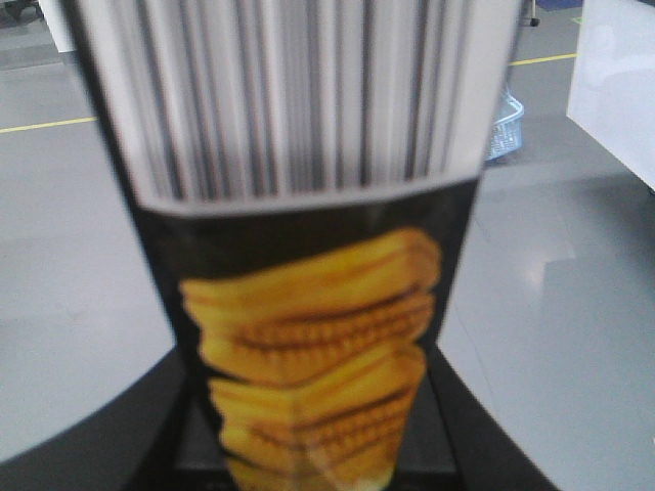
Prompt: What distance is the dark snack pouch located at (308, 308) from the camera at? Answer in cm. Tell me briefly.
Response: Looks like 6 centimeters.

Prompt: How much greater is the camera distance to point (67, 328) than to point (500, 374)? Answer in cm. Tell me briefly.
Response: It's 33 centimeters farther away.

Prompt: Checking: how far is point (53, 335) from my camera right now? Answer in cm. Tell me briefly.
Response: Estimated at 158 centimeters.

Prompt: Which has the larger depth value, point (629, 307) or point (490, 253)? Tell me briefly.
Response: Point (490, 253) is deeper.

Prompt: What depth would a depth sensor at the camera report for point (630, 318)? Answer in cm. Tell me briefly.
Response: About 136 centimeters.

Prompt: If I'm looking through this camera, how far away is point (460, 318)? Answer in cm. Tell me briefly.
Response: About 144 centimeters from the camera.

